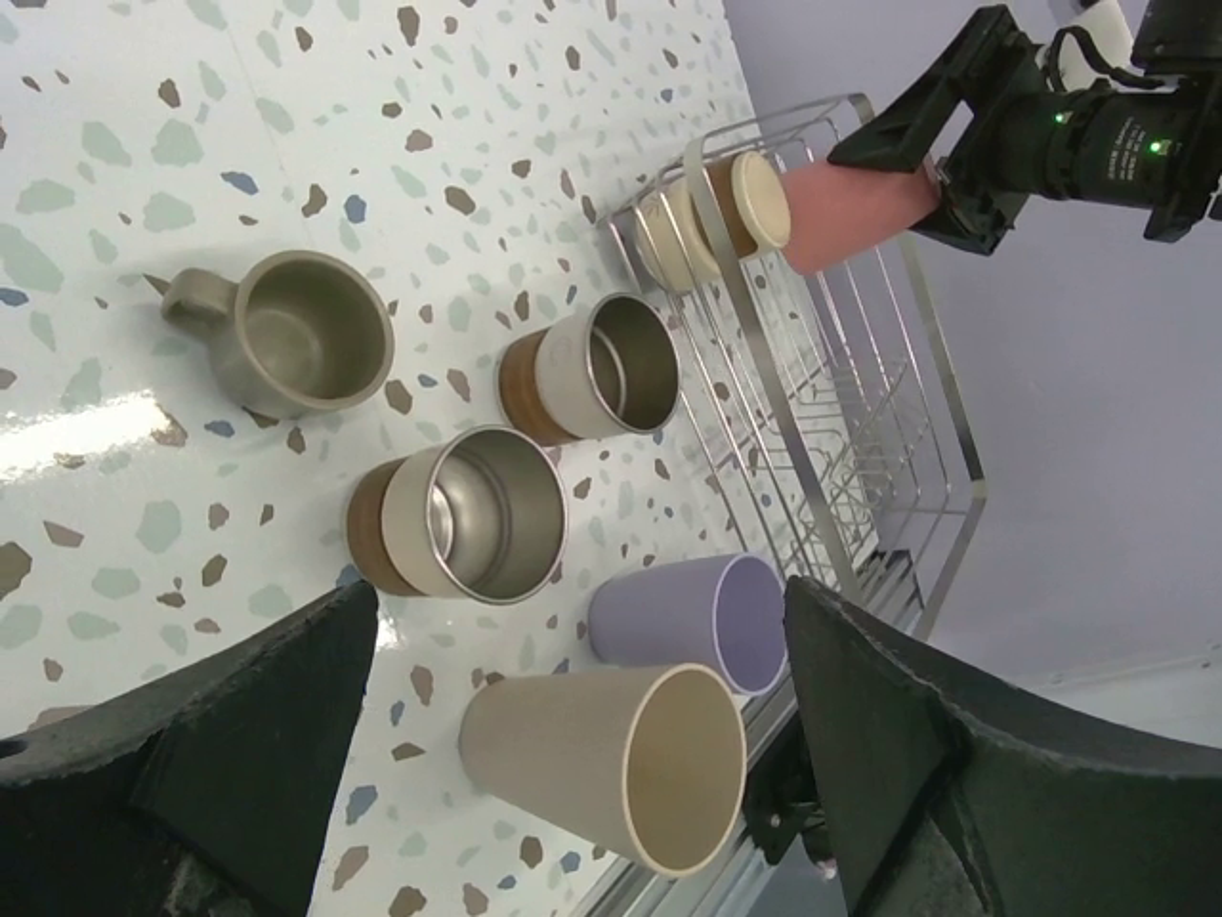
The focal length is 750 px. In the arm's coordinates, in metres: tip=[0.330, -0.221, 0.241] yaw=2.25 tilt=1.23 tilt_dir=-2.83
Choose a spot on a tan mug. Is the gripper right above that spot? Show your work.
Tan mug: at (617, 348)
Spot straight below the gripper: (197, 611)
Error right in the image ≈ 0.200 m
Error up in the image ≈ 0.160 m
Image right, in the arm's axes = (cos(yaw), sin(yaw)) = (cos(2.25), sin(2.25)) = (-0.628, 0.778)
Image up, in the arm's axes = (-sin(yaw), cos(yaw)) = (-0.778, -0.628)
Move = error right × image right + error up × image up = 0.200 × (-0.628, 0.778) + 0.160 × (-0.778, -0.628) = (-0.250, 0.055) m
New position = tip + move = (0.330, -0.221) + (-0.250, 0.055) = (0.080, -0.166) m
Length of the move = √((-0.250)² + 0.055²) = 0.256 m
Lined up (within 0.02 m)? 0.256 ≥ 0.02, so no
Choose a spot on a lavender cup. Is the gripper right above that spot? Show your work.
Lavender cup: at (711, 612)
Spot straight below the gripper: (197, 611)
Error right in the image ≈ 0.215 m
Error up in the image ≈ 0.004 m
Image right, in the arm's axes = (cos(yaw), sin(yaw)) = (cos(2.25), sin(2.25)) = (-0.628, 0.778)
Image up, in the arm's axes = (-sin(yaw), cos(yaw)) = (-0.778, -0.628)
Move = error right × image right + error up × image up = 0.215 × (-0.628, 0.778) + 0.004 × (-0.778, -0.628) = (-0.138, 0.165) m
New position = tip + move = (0.330, -0.221) + (-0.138, 0.165) = (0.192, -0.056) m
Length of the move = √((-0.138)² + 0.165²) = 0.215 m
Lined up (within 0.02 m)? 0.215 ≥ 0.02, so no
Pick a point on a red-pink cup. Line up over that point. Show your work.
Red-pink cup: at (846, 211)
Spot straight below the gripper: (197, 611)
Error right in the image ≈ 0.320 m
Error up in the image ≈ 0.266 m
Image right, in the arm's axes = (cos(yaw), sin(yaw)) = (cos(2.25), sin(2.25)) = (-0.628, 0.778)
Image up, in the arm's axes = (-sin(yaw), cos(yaw)) = (-0.778, -0.628)
Move = error right × image right + error up × image up = 0.320 × (-0.628, 0.778) + 0.266 × (-0.778, -0.628) = (-0.408, 0.082) m
New position = tip + move = (0.330, -0.221) + (-0.408, 0.082) = (-0.078, -0.139) m
Length of the move = √((-0.408)² + 0.082²) = 0.416 m
Lined up already (within 0.02 m)? 0.416 ≥ 0.02, so no
